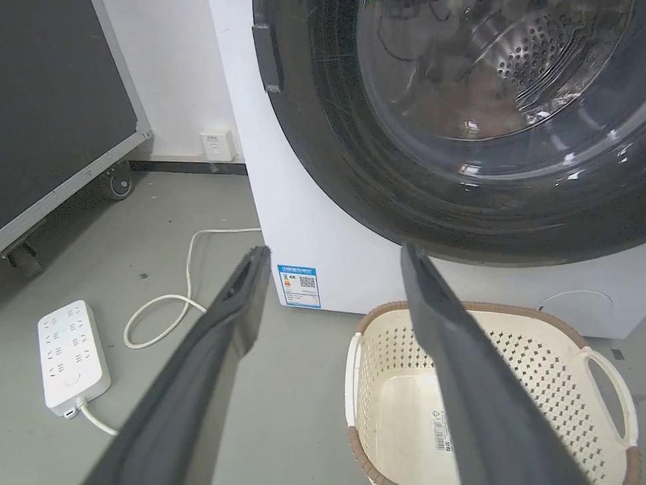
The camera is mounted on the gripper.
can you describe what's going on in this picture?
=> a gripper is pointing at the front of a white washing machine with a big round door. a cream-colored basket with a brown rim sits on the floor in front of it, and a white power strip with a cord lies off to the left. there's also a dark panel with a light metal frame and wheels in the upper left.
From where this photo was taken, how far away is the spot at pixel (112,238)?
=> 95.2 centimeters.
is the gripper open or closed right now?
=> it's open
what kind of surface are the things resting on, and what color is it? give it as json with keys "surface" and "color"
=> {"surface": "floor", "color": "grey"}
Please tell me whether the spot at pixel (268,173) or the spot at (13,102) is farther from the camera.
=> The spot at (13,102).
